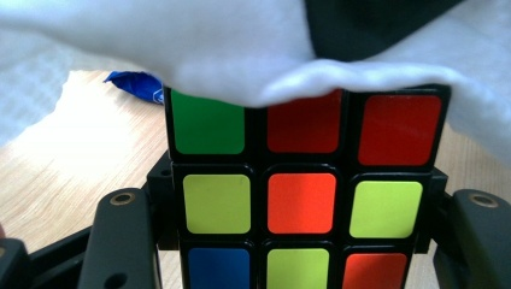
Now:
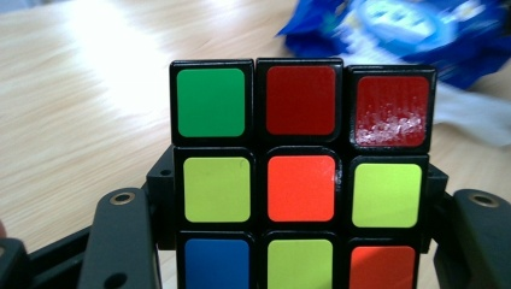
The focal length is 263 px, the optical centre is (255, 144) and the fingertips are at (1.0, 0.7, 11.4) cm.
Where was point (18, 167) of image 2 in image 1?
out of view
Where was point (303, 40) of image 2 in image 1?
[132, 81]
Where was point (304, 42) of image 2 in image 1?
[134, 82]
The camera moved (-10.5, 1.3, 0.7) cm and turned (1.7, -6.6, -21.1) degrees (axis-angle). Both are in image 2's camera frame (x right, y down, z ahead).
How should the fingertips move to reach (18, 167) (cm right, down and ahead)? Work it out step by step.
Match in image 1: out of view, so can't triangulate
Estimated depth ≈ 17.0 cm
Right of the camera ≈ -15.5 cm
Down from the camera ≈ 1.5 cm
Offset = (right, down, depth) - fingertips = (-15.5, 1.5, 17.0) - (1.0, 0.7, 11.4) = (-16.5, 0.8, 5.6) cm
Would the fingertips close on that exact spot? no
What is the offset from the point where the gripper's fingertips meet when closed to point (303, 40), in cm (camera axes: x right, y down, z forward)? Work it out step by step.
Match in image 1: (132, 81)
Lens distortion: small
Corrected for the turn = (132, 81) rotated by (-1.7, 6.6, 21.1) degrees = (195, 59)
Shift in x = 195 - 303 = -108 px
Pixels from centre = 195 - 255 = -60 px
Depth = (focal length * move right - pixels from centre * move ahead) / shift = (263 * (-10.5) - (-60) * 0.7) / (-108) = (-2761.5 - (-42)) / (-108) = -2719.5 / (-108) = 25.2 cm
Right of the camera = (x - centre x) * depth / focal length = (303 - 255) * 25.2 / 263 = 4.6 cm
Down from the camera = (y - centre y) * depth / focal length = (40 - 144) * 25.2 / 263 = -10.0 cm
Offset = (right, down, depth) - fingertips = (4.6, -10.0, 25.2) - (1.0, 0.7, 11.4) = (3.6, -10.7, 13.8) cm
Would the fingertips close on that exact spot? no
